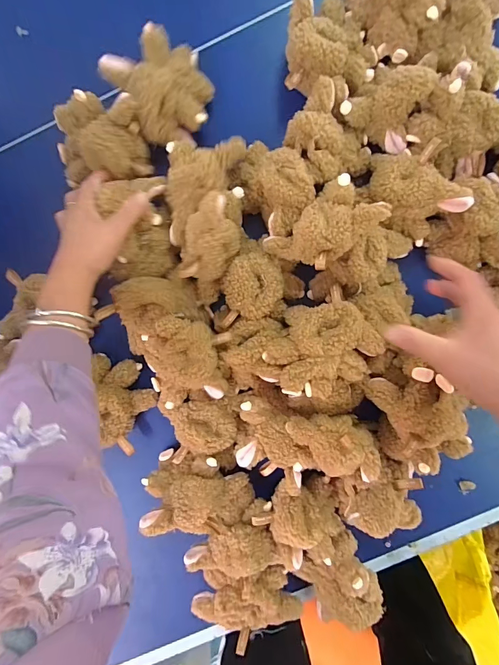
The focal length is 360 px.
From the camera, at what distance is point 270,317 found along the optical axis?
1.505ft

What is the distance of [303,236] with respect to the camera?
1.295 feet

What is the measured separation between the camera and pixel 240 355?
0.435 metres

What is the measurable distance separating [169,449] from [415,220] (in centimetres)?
43.9

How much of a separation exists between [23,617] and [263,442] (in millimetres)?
286

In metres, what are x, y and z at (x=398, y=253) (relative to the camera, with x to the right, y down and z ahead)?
(0.181, -0.097, 0.434)

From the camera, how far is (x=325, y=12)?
0.431 m

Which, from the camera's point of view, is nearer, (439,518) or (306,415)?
(306,415)

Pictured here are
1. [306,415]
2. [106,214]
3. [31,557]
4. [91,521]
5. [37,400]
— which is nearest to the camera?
[31,557]

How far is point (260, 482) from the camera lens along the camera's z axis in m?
0.476

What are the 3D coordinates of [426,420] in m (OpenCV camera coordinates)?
(0.196, 0.097, 0.396)

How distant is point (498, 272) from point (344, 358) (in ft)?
0.767

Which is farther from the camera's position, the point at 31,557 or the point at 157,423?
the point at 157,423

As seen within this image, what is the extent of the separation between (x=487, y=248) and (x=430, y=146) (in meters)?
0.139

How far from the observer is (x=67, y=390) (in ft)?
1.017

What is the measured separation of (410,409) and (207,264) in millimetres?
284

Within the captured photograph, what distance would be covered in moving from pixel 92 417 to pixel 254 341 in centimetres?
19.8

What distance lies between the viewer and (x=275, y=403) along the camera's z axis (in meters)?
0.459

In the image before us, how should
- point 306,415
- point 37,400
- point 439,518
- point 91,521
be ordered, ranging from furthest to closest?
point 439,518 → point 306,415 → point 37,400 → point 91,521

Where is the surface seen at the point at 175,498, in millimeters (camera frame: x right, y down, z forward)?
(-91, 206, 442)

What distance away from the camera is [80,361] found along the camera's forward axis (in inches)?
13.74

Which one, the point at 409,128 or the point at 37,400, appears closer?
the point at 37,400

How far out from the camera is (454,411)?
1.303 ft
